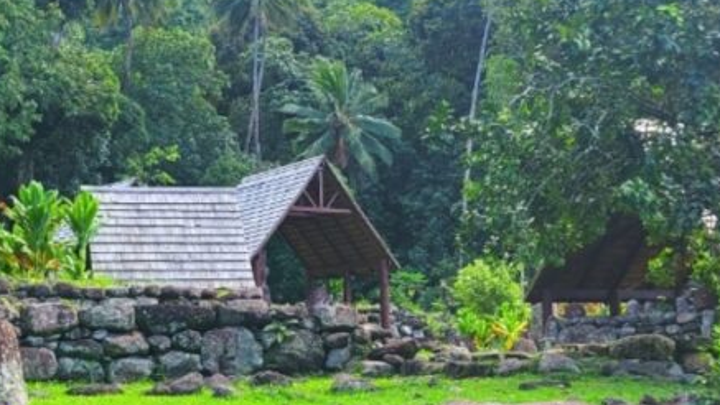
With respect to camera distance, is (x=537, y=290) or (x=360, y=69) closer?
(x=537, y=290)

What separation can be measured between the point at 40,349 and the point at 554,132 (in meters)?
6.05

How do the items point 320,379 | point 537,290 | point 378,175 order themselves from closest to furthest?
point 320,379
point 537,290
point 378,175

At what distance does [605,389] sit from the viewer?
10.4 m

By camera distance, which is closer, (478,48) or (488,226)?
(488,226)

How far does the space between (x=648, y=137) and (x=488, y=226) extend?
2.12 m

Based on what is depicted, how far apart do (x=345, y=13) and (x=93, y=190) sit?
3627cm

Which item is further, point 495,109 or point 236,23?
point 236,23

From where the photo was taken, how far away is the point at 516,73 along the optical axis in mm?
14446

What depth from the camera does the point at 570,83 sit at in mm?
12268

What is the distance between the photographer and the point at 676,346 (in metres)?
12.5

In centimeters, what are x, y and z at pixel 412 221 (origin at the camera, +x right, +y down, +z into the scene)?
(220, 79, 4420)

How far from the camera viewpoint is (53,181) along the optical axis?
1471 inches

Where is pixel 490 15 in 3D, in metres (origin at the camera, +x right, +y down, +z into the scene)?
(5.21, -7.40, 42.93)

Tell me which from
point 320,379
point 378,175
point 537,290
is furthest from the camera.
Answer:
point 378,175

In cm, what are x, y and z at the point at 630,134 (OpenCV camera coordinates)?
(312, -79, 1225)

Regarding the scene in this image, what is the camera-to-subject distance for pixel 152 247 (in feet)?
53.0

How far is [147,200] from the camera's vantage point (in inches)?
668

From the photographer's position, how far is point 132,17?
4583 centimetres

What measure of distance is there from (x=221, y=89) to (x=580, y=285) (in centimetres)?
2688

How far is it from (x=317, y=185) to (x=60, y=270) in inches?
281

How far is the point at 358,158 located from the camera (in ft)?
142

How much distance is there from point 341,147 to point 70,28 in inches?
445
